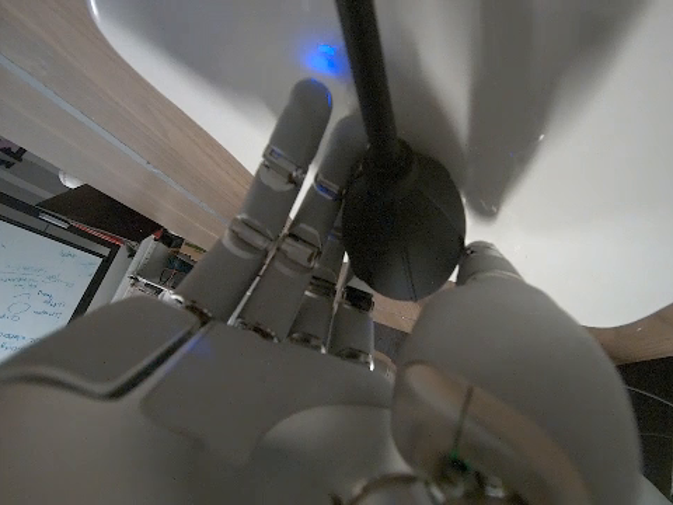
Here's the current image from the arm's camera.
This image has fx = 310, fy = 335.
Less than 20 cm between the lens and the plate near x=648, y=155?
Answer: Yes.
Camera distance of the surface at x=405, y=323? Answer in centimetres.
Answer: About 61.9 cm.
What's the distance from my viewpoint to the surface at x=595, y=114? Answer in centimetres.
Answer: About 8.4 cm.
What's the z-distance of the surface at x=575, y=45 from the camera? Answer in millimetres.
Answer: About 72 mm.
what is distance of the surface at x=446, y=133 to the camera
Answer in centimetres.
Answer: About 11.2 cm.
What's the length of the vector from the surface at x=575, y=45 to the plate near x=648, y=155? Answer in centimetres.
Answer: About 4.3 cm.
